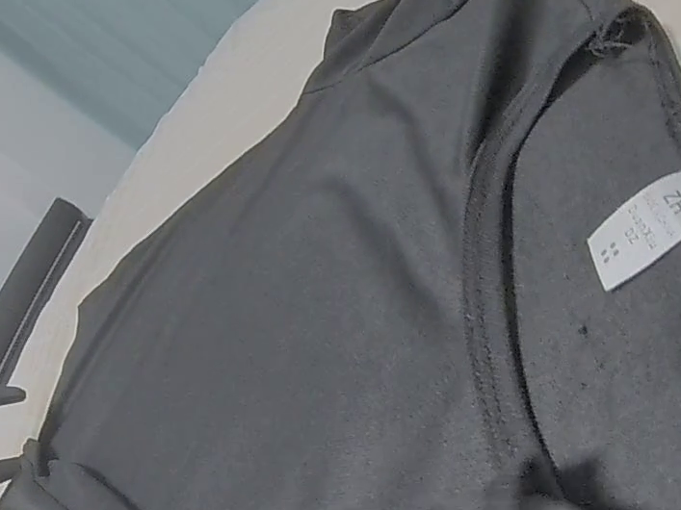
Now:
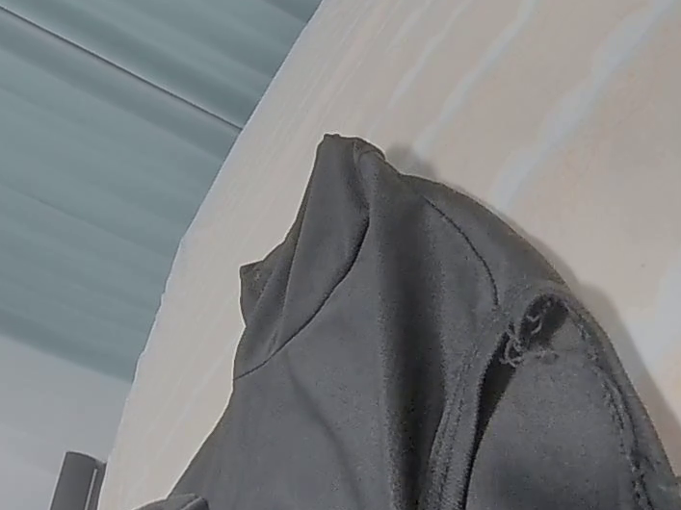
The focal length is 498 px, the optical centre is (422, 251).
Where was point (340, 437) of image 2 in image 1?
[414, 115]
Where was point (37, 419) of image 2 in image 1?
[37, 158]
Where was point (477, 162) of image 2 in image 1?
out of view
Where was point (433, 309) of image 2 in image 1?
[534, 27]
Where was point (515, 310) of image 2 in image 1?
[606, 18]
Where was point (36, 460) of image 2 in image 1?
[22, 197]
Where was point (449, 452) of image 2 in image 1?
[521, 109]
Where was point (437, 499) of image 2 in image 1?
[501, 139]
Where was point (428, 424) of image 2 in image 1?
[507, 95]
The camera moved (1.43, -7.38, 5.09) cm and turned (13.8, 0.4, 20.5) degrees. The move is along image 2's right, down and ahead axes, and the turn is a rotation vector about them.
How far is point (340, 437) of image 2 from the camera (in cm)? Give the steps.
Match in image 1: (414, 115)
Lens distortion: too large to triangulate
Depth by eye: about 18.3 cm
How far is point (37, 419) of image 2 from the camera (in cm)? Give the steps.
Match in image 1: (37, 158)
Lens distortion: too large to triangulate
Depth by eye: about 193.1 cm
